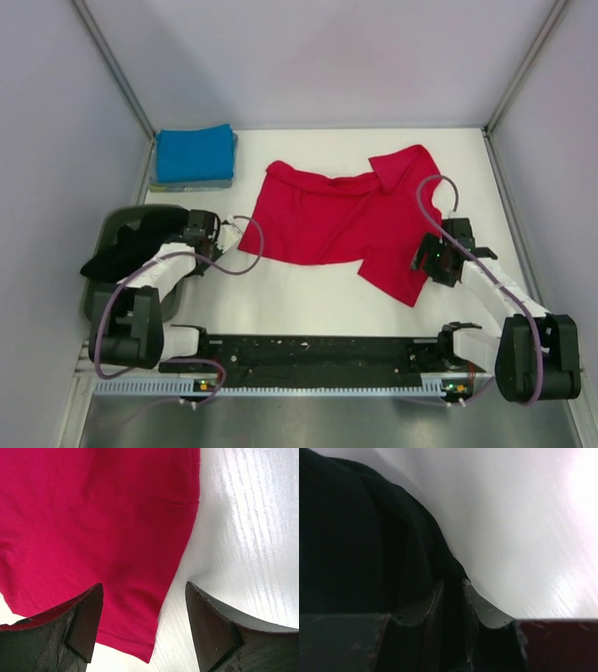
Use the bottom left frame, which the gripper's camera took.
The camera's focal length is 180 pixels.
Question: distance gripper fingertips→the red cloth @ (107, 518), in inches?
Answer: The fingertips are 2.4 inches from the red cloth @ (107, 518).

